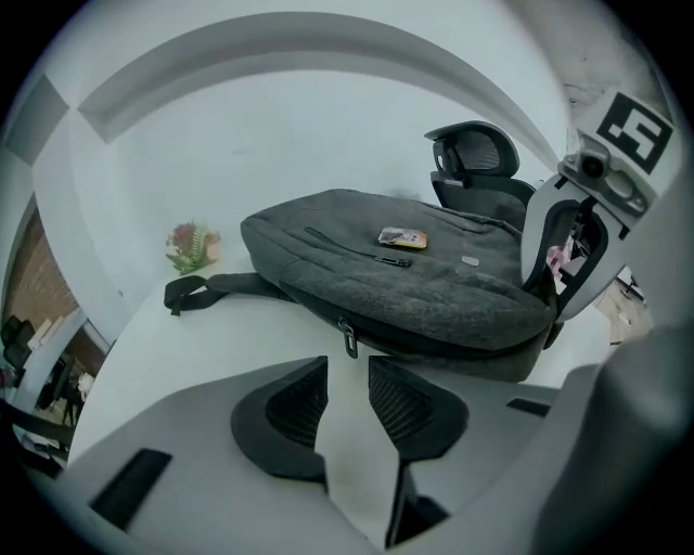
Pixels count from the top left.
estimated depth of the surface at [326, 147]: 503 mm
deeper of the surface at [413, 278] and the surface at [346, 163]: the surface at [346, 163]
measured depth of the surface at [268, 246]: 182 mm
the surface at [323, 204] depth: 308 mm
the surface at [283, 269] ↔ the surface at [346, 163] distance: 593 mm
